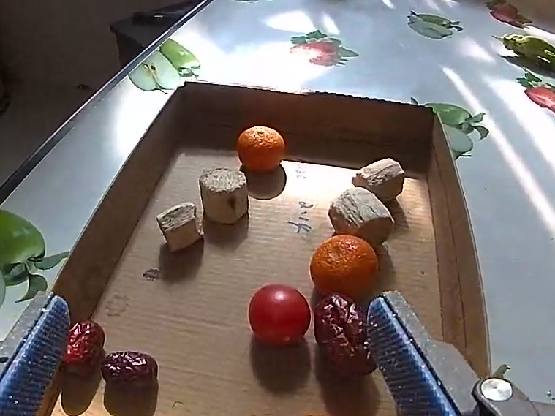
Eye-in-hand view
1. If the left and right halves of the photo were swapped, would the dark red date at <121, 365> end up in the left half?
no
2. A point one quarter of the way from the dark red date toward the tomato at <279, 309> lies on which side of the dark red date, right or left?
right
